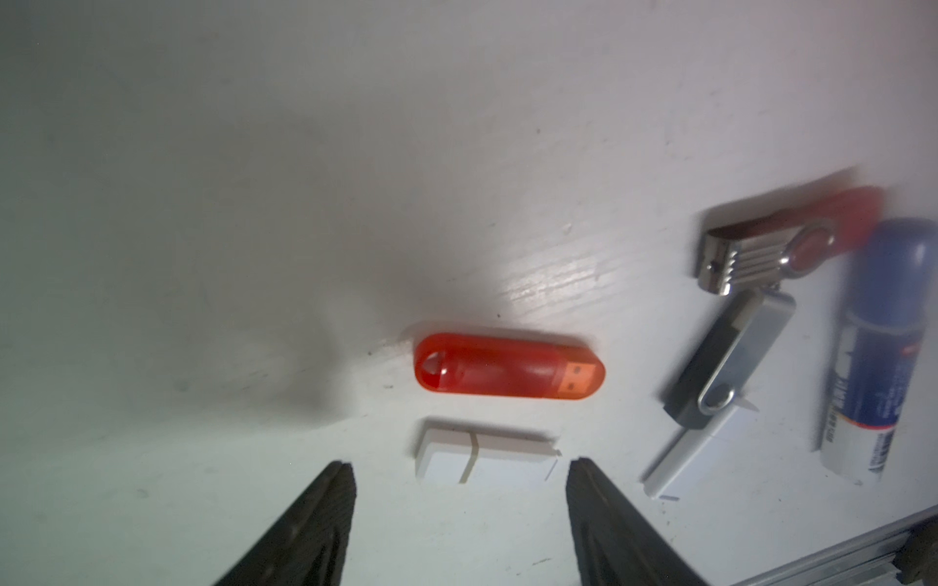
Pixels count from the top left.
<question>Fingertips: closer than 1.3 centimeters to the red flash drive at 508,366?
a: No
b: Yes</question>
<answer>a: No</answer>
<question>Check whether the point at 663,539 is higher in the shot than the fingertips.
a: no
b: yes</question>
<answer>a: no</answer>
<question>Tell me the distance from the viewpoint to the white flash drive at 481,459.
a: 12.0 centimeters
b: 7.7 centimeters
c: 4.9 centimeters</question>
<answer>a: 12.0 centimeters</answer>
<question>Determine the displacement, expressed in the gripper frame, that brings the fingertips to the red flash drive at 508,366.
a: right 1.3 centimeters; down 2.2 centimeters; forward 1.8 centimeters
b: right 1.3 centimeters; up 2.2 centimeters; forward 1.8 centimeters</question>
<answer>b: right 1.3 centimeters; up 2.2 centimeters; forward 1.8 centimeters</answer>
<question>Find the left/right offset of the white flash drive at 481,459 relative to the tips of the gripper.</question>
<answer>Right 0.6 centimeters</answer>
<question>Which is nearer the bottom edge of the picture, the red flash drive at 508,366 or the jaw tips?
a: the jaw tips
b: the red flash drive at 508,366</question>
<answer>a: the jaw tips</answer>
